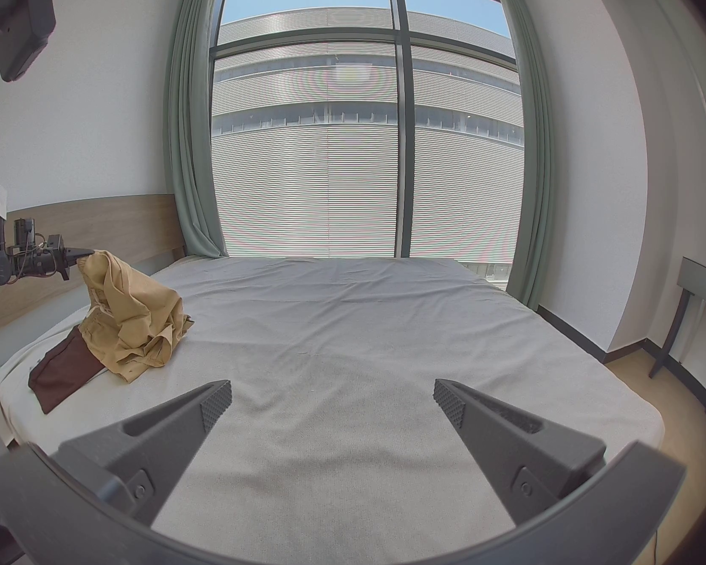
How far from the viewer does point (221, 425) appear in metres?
0.317

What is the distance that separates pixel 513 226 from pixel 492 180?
396 millimetres

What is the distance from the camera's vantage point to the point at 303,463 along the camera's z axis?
0.905 ft

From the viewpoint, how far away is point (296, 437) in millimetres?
318

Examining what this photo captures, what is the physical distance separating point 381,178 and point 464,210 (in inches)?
24.99

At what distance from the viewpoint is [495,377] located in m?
0.442

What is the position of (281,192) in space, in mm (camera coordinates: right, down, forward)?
(-493, -628, 1404)

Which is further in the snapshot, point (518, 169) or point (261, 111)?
point (518, 169)

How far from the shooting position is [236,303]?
762 mm

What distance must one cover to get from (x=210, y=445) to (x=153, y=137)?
1816 millimetres

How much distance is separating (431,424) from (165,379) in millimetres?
575

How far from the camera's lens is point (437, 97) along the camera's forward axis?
119.0 centimetres

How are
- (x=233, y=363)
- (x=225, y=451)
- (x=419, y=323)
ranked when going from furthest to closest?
(x=419, y=323) → (x=233, y=363) → (x=225, y=451)

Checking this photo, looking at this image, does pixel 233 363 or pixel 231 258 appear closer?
pixel 233 363

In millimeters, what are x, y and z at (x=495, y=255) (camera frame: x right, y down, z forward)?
(1127, -202, 1565)

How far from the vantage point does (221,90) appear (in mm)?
1093

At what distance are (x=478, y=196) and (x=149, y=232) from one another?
2.241 m

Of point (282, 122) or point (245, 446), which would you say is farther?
point (282, 122)

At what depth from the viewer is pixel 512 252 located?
1568 mm

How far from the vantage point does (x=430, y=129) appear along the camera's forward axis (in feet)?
4.140

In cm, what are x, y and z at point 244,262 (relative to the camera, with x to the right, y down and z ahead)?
(-68.7, -12.3, 129.2)

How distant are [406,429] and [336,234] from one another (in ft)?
4.496

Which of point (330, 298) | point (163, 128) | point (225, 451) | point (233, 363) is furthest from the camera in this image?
point (163, 128)
